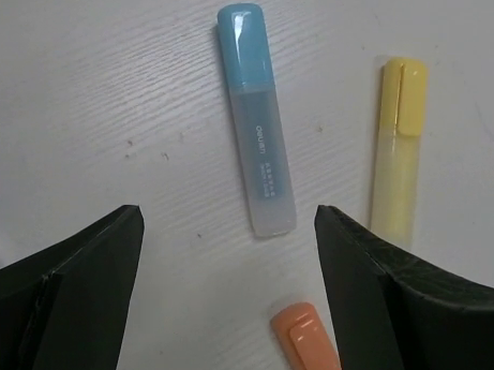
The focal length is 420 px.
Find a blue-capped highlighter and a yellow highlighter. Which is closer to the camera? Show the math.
Blue-capped highlighter: at (257, 134), depth ≈ 20.9 cm
Yellow highlighter: at (399, 151), depth ≈ 23.3 cm
Depths: 20.9 < 23.3
Closer to the camera: blue-capped highlighter
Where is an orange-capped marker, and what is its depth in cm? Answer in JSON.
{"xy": [308, 344], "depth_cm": 21.2}
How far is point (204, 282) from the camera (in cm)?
21.7
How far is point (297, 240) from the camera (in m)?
0.228
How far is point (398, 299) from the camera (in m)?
0.071
